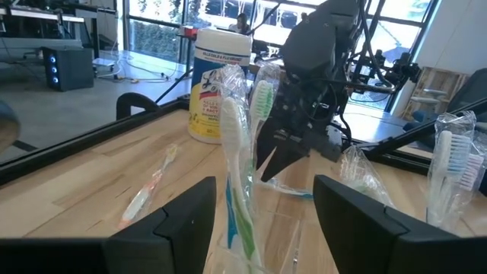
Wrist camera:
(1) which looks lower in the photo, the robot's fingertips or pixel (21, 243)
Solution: pixel (21, 243)
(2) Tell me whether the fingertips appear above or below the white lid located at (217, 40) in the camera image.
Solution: below
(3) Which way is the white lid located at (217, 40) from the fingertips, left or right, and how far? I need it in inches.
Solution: left: 2.4 in
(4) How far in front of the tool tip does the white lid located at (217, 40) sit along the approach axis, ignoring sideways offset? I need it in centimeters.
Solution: 36.5 cm
